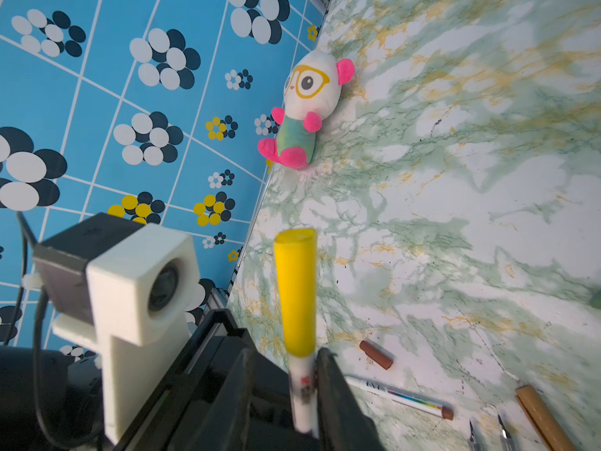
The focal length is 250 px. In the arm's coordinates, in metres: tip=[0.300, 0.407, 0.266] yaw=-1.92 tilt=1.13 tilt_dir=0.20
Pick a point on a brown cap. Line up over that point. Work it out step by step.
Brown cap: at (384, 361)
Going straight down, the gripper lands at: (470, 343)
Error right in the picture: about -0.090 m
Error up in the picture: about -0.019 m
Picture right, in the arm's axes = (cos(yaw), sin(yaw)) = (cos(-1.92), sin(-1.92)) = (-0.342, -0.940)
Picture up, in the arm's axes = (-sin(yaw), cos(yaw)) = (0.940, -0.342)
Move = error right * picture right + error up * picture up = -0.090 * (-0.342, -0.940) + (-0.019) * (0.940, -0.342) = (0.013, 0.091) m
Target = tip + move = (0.300, 0.407) + (0.013, 0.091) = (0.313, 0.498) m
Distance to move = sqrt(0.013^2 + 0.091^2) = 0.092 m
Lined up before moving (within 0.02 m)? 0.092 >= 0.02, so no
